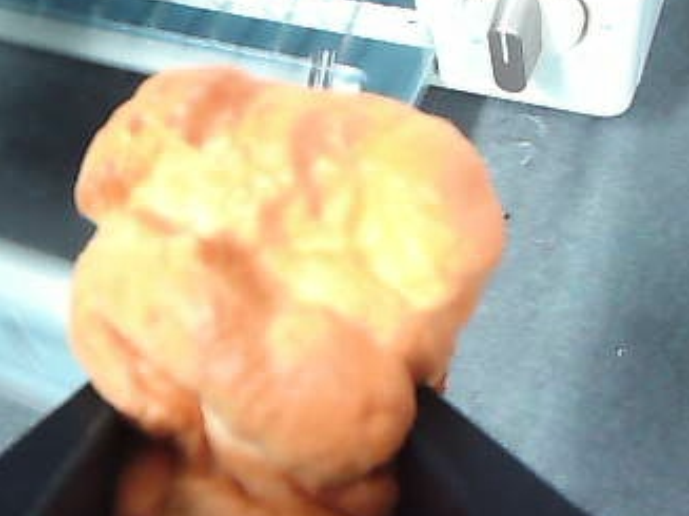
### What is the depth value of the spot at pixel (256, 316)?
1. 44 mm 2. 95 mm
2. 95 mm

### In the actual world, the spot at pixel (401, 68) is how far from the golden-orange bread seen at (287, 255)?
1. 145 mm 2. 251 mm
2. 251 mm

### Is the spot at pixel (401, 68) nearer the camera than the golden-orange bread seen at (287, 255), or is it the reverse?
1. the golden-orange bread seen at (287, 255) 2. the spot at pixel (401, 68)
1. the golden-orange bread seen at (287, 255)

### how far away is the spot at pixel (550, 260) from the camera in this shot
1. 76 mm 2. 339 mm 3. 161 mm
2. 339 mm

### Depth of the spot at pixel (188, 329) from the viewer?
1. 94 mm 2. 154 mm
1. 94 mm

### The spot at pixel (281, 201): less than 67 mm from camera?
1. No 2. Yes
1. No

